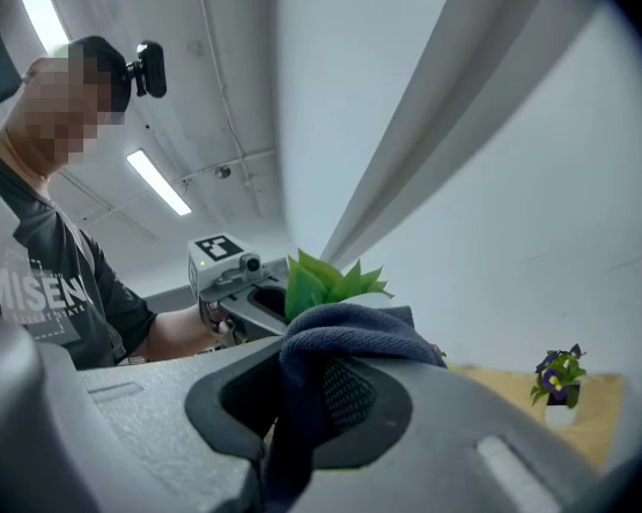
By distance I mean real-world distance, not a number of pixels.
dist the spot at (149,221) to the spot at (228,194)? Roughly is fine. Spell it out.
One hundred seventy-five centimetres.
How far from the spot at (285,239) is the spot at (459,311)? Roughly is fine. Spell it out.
Three hundred eighteen centimetres.
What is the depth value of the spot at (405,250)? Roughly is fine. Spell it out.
Seventy-one centimetres.
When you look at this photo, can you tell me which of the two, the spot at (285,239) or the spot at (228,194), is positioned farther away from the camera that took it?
The spot at (285,239).
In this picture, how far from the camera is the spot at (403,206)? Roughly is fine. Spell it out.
Sixty-four centimetres.
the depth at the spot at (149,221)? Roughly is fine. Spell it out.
Two hundred forty-three centimetres.
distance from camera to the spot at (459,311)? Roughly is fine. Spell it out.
Fifty-one centimetres.
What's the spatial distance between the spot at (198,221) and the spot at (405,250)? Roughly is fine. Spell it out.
Three hundred seventy-three centimetres.
